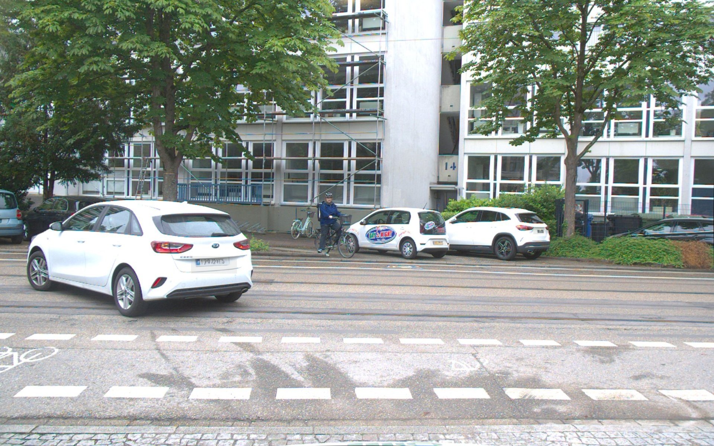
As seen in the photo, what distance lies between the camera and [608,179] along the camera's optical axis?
31.3 meters

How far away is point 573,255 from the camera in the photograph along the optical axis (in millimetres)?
19716

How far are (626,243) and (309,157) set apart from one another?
1467 cm

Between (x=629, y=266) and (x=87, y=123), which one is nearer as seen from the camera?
(x=629, y=266)

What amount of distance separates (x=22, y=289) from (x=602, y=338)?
8.92 meters

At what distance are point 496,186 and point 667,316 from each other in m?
23.0

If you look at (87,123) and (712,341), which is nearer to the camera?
(712,341)

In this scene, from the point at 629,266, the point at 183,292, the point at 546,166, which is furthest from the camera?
the point at 546,166

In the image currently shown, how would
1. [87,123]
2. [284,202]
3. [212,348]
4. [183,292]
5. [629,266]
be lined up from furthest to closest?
[284,202], [87,123], [629,266], [183,292], [212,348]

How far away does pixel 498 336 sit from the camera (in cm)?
738

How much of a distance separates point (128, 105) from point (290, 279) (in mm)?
14499

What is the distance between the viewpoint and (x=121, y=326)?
745 cm

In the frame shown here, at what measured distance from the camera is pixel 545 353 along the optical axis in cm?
670

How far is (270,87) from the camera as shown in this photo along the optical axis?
19.9 m

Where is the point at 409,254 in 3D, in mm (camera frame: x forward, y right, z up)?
(17940, 1393, -992)

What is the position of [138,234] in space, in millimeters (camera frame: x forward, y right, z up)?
(7965, -2978, -190)

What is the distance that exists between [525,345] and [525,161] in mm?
25445

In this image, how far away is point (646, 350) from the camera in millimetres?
6923

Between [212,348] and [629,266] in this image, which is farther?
[629,266]

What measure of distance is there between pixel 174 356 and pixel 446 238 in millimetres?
13017

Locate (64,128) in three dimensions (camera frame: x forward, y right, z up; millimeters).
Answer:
(20582, -10244, 2983)

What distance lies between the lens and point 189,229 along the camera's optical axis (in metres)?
7.69

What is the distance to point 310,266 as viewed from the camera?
15.0 m
